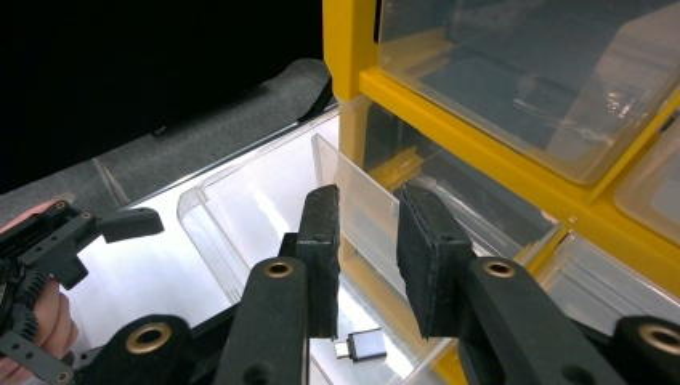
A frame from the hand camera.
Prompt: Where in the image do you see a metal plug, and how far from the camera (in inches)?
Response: [361, 345], 7 inches

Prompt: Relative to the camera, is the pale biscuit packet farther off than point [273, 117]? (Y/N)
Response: I can't tell, because I don't see any pale biscuit packet.

